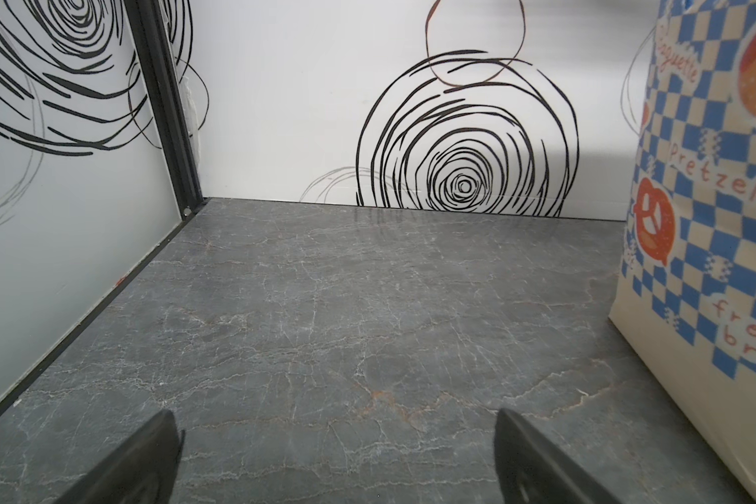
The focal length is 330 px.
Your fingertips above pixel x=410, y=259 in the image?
No.

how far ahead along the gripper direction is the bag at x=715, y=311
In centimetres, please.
8.7cm or so.

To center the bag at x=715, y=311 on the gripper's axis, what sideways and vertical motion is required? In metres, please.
It's 0.217m to the right and 0.035m down in the gripper's frame.

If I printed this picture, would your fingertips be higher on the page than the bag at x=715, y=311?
No.

